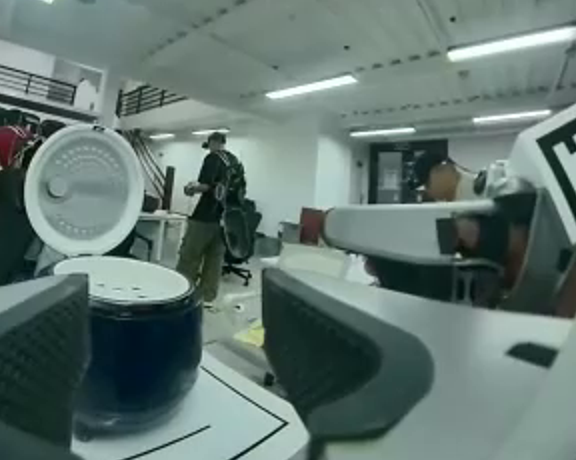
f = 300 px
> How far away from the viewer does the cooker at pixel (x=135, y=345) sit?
About 0.37 metres.
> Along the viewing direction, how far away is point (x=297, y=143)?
About 5.52 metres.
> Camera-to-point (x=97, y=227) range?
About 0.55 metres.
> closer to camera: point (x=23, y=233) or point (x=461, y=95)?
Point (x=23, y=233).
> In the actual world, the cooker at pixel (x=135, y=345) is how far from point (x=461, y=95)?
About 5.71 metres.
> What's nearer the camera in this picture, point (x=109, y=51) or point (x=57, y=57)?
Point (x=57, y=57).
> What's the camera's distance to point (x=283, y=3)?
About 2.10 metres.
